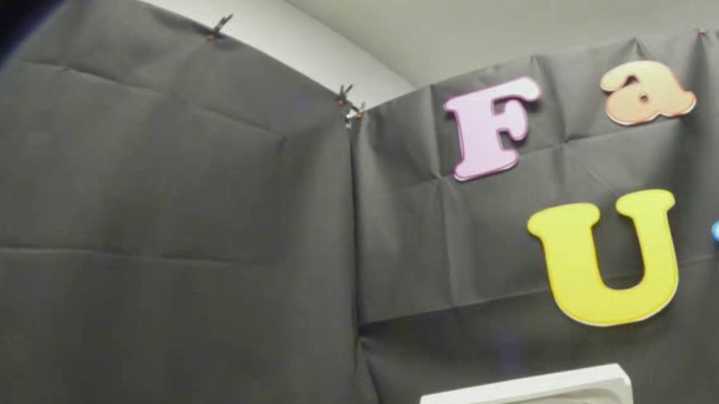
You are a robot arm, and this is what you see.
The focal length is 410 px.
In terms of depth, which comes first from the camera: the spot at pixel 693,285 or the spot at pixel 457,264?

the spot at pixel 693,285

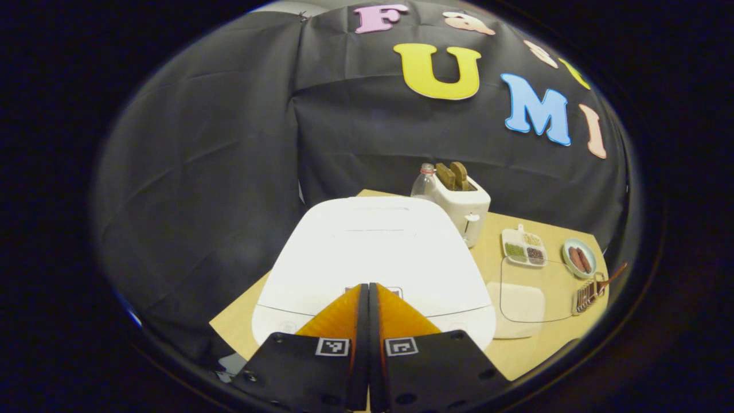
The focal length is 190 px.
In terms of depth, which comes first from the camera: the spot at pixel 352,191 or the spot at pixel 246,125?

the spot at pixel 246,125

